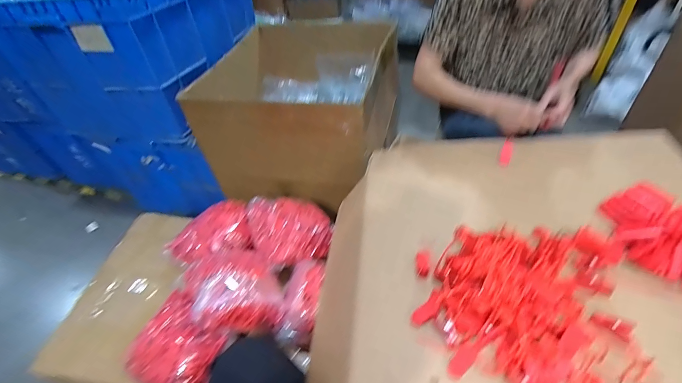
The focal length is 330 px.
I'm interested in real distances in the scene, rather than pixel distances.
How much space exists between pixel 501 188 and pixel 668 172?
1.019ft

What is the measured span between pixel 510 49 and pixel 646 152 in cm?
37.4

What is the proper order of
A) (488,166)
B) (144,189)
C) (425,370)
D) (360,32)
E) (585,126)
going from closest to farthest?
1. (425,370)
2. (488,166)
3. (360,32)
4. (144,189)
5. (585,126)

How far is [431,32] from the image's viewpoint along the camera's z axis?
2.685 ft

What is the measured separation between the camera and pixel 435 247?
0.593m

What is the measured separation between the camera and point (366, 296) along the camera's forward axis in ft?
1.782

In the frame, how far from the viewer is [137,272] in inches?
33.79

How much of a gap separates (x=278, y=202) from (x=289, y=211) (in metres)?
0.037

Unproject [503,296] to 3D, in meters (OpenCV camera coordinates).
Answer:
(0.223, 0.145, 0.458)

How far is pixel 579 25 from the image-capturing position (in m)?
0.816

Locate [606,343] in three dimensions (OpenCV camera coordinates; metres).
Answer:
(0.360, 0.206, 0.453)

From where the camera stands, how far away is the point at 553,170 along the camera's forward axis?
26.57 inches

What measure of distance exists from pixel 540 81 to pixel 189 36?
0.990 m

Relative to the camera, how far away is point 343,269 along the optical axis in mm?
641

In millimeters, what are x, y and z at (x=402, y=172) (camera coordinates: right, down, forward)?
(136, -41, 734)

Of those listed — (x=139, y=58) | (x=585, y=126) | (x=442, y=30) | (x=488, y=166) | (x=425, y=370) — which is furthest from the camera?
(x=585, y=126)

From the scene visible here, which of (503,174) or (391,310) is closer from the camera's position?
(391,310)

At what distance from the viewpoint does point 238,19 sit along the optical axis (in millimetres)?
1159

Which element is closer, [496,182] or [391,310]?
[391,310]

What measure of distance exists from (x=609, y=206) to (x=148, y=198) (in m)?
1.521

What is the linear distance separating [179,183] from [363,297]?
0.960m

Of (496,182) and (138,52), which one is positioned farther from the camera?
(138,52)

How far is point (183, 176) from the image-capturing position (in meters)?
1.202
